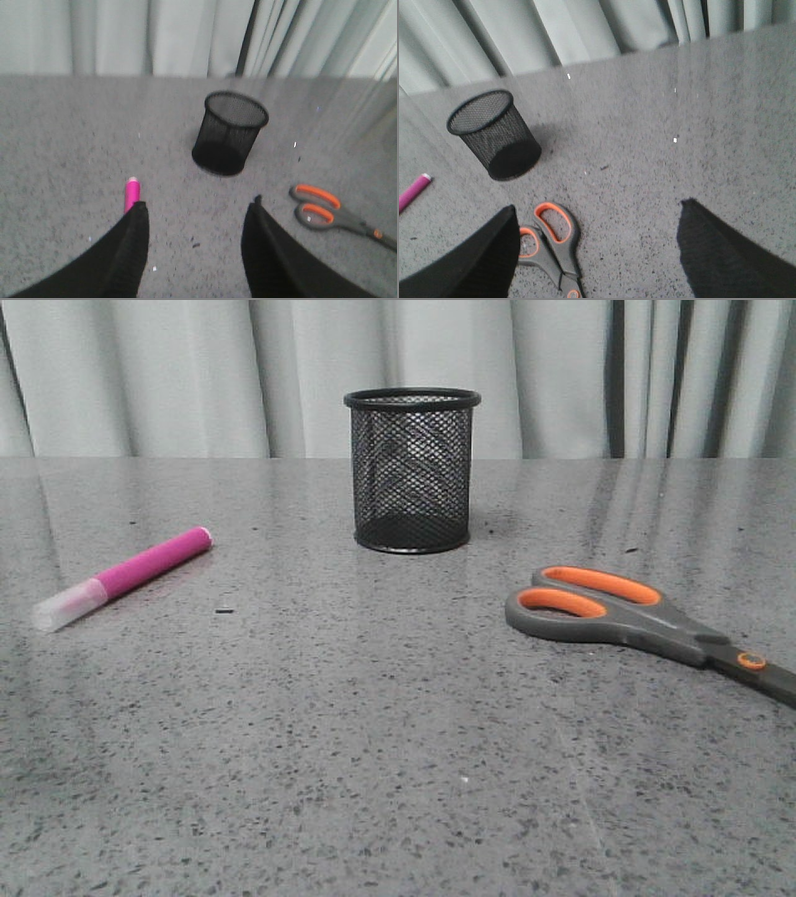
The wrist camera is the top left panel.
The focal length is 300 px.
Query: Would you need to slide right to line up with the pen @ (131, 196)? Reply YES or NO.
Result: NO
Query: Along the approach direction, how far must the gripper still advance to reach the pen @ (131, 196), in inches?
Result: 8.3
